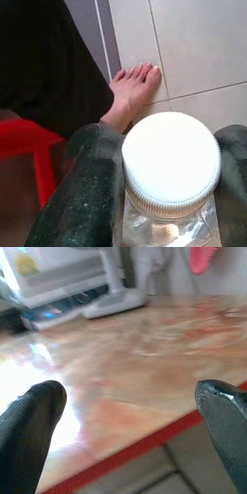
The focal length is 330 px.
How far does the spot at pixel <51, 114> lie from the point of view of this shot (metres)? 0.364 metres
what depth is the spot at pixel <89, 79> at
In metres, please. 0.379 metres
Give me the depth of the spot at pixel <138, 94>. In metres, please. 0.647 metres
